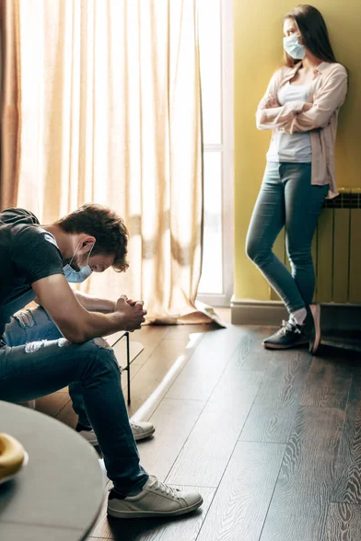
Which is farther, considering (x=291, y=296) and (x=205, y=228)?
(x=205, y=228)

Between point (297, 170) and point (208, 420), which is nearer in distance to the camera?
point (208, 420)

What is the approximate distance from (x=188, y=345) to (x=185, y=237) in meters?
0.58

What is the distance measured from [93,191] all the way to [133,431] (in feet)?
5.32

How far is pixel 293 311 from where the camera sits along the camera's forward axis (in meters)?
3.63

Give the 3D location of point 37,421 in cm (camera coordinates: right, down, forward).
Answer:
(-22, 23, 123)

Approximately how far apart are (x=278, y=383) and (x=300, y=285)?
0.62m

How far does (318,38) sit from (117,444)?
224 cm

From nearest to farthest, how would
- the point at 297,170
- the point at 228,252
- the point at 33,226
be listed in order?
1. the point at 33,226
2. the point at 297,170
3. the point at 228,252

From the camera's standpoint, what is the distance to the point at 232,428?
2771mm

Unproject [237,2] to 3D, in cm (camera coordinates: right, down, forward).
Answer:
(27, -127, 377)

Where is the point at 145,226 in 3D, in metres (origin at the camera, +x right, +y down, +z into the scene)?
(-0.17, -0.22, 4.00)

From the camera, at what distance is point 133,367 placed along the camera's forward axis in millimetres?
3429

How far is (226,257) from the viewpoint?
4.30 m

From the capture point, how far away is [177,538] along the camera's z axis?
6.82 feet

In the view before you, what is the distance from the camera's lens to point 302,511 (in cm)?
219

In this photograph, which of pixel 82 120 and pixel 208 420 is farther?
pixel 82 120

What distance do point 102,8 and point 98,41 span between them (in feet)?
0.51

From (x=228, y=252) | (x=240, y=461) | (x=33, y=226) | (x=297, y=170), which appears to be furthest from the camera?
(x=228, y=252)

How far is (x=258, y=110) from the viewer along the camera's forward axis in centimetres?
363

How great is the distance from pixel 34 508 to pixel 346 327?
3082 millimetres

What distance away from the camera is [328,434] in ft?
8.86

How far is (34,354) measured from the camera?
2.05 meters
